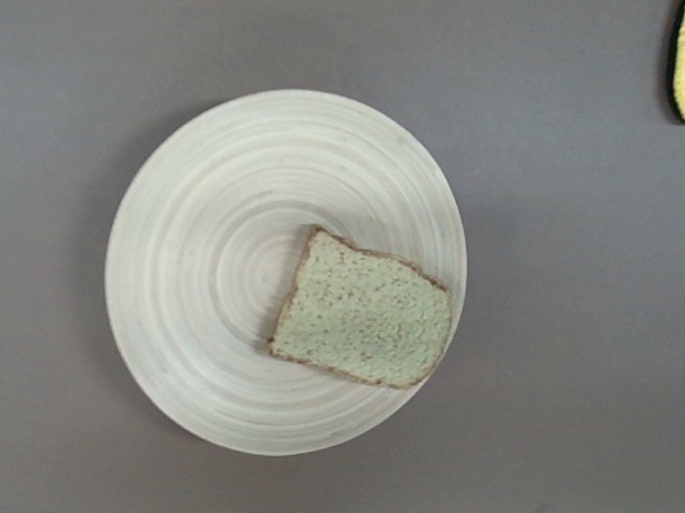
Query: From this photo, how wide is the bread at x=363, y=317? (in meters) Just the number.
Result: 0.140
Query: Please determine how far apart the plate at x=215, y=217 and the bread at x=363, y=317 are. (in meters) Just the number.
Result: 0.150
Query: If I'm looking through this camera, how far away is the plate? (in meters) Just the number.
Result: 0.487
